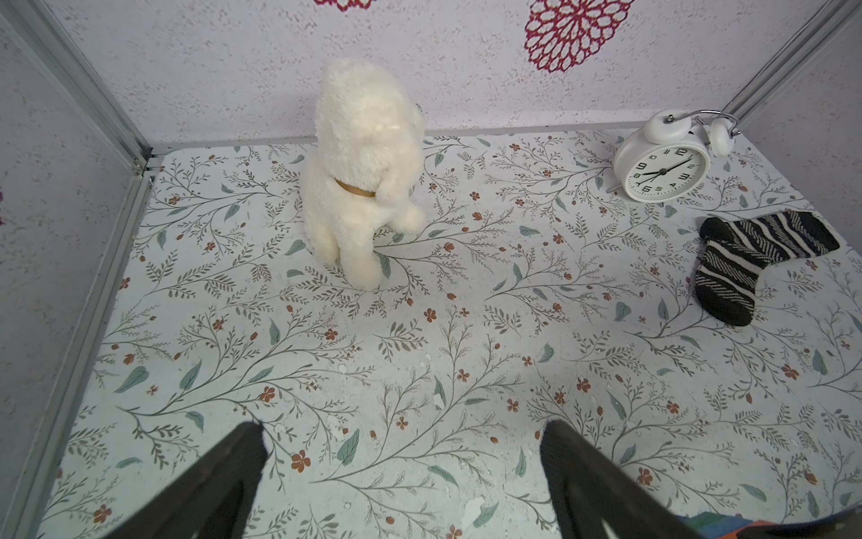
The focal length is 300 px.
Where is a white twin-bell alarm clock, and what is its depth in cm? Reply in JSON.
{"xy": [662, 158], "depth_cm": 43.5}
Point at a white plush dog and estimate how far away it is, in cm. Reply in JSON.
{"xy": [363, 169], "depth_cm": 27.8}
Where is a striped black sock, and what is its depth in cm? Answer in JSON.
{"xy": [752, 244], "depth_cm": 47.4}
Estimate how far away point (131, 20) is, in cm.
38.5
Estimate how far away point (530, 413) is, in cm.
34.1
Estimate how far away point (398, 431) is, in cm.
32.5
